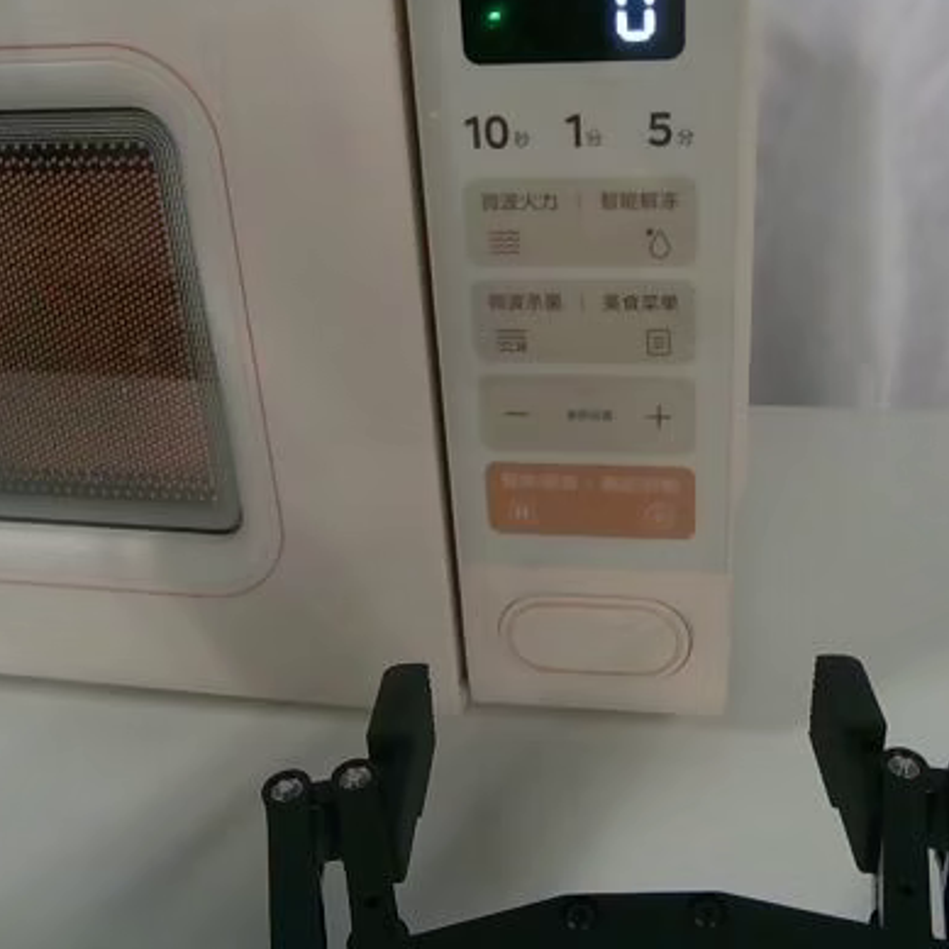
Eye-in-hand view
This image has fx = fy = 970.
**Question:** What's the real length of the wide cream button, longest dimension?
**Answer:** Approximately 5.8 centimetres.

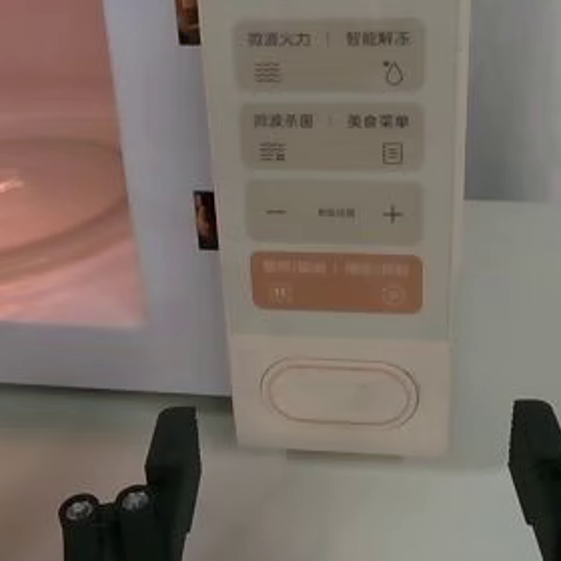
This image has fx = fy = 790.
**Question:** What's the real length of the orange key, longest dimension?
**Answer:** Approximately 5.8 centimetres.

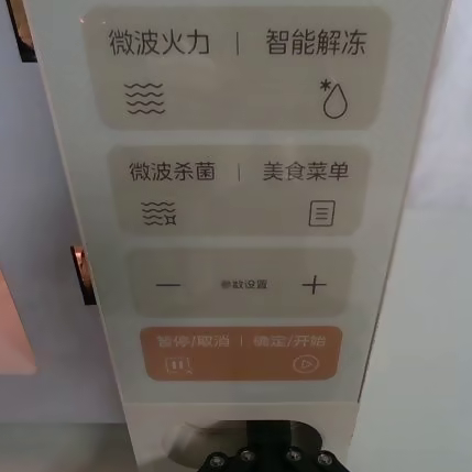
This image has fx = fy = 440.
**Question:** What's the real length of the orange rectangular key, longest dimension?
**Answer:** Approximately 5.9 centimetres.

